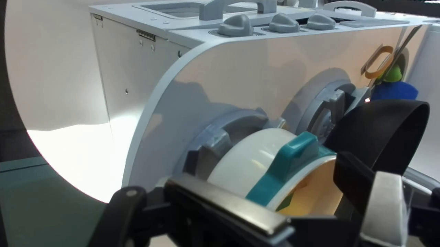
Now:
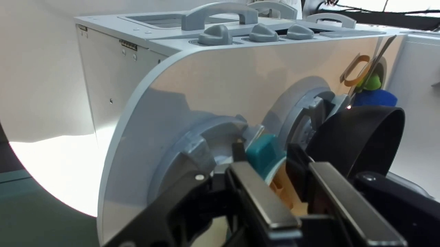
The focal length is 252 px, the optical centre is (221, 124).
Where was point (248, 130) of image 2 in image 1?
[269, 123]
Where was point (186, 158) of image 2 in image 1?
[208, 151]
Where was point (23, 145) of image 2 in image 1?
[39, 134]
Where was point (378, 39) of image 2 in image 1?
[402, 29]
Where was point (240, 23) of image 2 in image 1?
[258, 12]
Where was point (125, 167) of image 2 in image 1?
[148, 159]
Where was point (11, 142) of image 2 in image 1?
[28, 130]
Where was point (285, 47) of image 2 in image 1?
[307, 38]
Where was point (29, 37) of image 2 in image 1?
[44, 26]
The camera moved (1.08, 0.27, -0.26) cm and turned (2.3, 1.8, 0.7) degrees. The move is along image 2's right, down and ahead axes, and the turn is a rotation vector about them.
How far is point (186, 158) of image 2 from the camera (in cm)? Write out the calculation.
Match in image 1: (208, 151)
Lens distortion: small
With the camera's turn undone = (208, 151) rotated by (-2.3, -1.8, -0.7) degrees = (200, 162)
Disparity in x = 200 - 186 = 14 px
Pixels from centre = 200 - 221 = -21 px
Depth = (focal length × move right - pixels from centre × move ahead) / disparity = (252 × 1.08 - (-21) × (-0.26)) / 14 = (272.16 - 5.46) / 14 = 266.7 / 14 = 19.1 cm
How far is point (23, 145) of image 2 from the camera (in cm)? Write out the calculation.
Match in image 1: (39, 134)
Lens distortion: small
With the camera's turn undone = (39, 134) rotated by (-2.3, -1.8, -0.7) degrees = (26, 147)
Disparity in x = 26 - 23 = 3 px, too small to triangulate
Depth ≈ 52.1 cm
